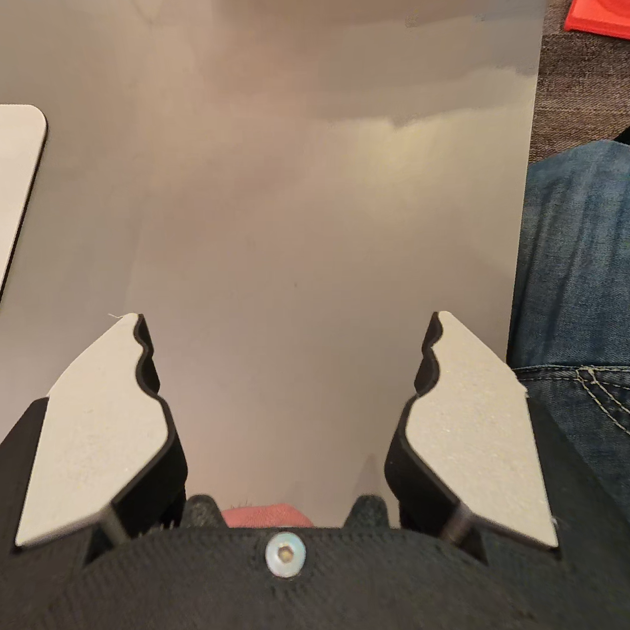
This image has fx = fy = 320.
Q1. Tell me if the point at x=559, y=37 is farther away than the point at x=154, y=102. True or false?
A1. true

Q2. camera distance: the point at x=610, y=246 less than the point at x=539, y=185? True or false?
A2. true

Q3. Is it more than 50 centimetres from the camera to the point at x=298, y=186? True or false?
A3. false

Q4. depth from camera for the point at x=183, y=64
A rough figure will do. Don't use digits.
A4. thirty centimetres

